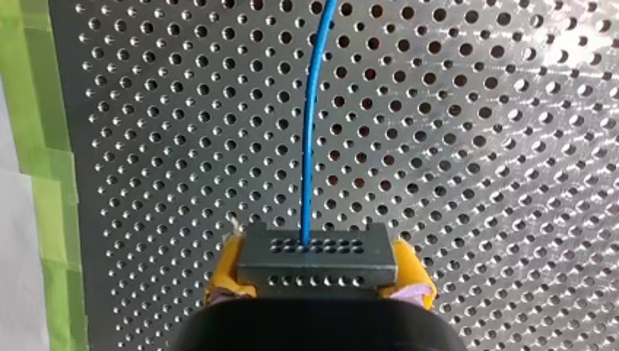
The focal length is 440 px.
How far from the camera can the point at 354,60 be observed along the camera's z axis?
0.303 metres

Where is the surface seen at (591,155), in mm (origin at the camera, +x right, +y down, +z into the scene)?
(192, -22, 302)

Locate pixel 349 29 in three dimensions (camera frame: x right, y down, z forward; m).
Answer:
(0.026, -0.105, 0.295)

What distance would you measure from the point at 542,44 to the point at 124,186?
324 mm

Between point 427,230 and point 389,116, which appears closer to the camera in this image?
point 389,116

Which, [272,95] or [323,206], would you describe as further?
[323,206]

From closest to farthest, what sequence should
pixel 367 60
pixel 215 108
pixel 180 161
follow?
pixel 367 60, pixel 215 108, pixel 180 161

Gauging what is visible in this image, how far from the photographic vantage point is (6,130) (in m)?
0.359

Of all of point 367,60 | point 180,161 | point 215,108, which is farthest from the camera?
point 180,161

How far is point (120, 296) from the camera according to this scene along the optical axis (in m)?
0.405

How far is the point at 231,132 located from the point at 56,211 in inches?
7.00

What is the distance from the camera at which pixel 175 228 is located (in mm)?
370

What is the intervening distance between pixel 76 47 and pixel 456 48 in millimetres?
271

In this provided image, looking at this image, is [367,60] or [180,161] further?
[180,161]

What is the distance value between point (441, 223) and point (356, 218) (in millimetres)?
64

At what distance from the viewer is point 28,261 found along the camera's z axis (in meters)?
0.407

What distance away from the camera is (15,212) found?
0.389 m

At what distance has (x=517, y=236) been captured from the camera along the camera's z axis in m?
0.331

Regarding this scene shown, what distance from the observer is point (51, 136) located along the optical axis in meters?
0.355

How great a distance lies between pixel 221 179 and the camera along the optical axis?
352 mm

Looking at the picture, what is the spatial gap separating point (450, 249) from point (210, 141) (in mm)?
203

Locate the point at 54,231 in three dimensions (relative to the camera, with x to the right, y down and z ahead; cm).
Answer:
(-22.6, 3.9, 38.8)

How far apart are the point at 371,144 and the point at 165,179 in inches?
6.56
